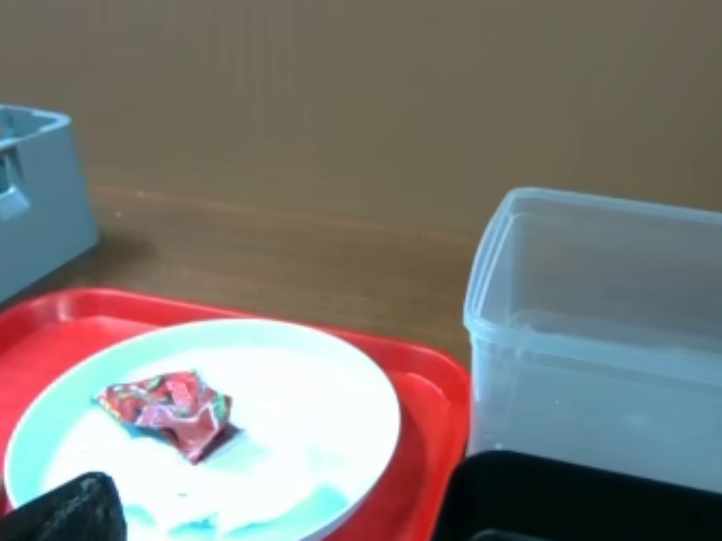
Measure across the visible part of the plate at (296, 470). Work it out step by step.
Real size ≈ 18.1 cm
Opposite edges: (30, 408), (381, 473)
Size in the image = √((381 - 30)² + (473 - 408)²) = 357 px
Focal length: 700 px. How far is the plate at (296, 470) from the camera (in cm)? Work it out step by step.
Distance from the camera = focal length × real size / size in the image = 700 × 18.1 / 357 = 35.5 cm
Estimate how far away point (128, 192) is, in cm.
65.7
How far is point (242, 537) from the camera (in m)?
0.308
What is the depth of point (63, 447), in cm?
34.2
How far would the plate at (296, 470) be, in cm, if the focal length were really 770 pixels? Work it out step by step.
Distance from the camera = focal length × real size / size in the image = 770 × 18.1 / 357 = 39.0 cm
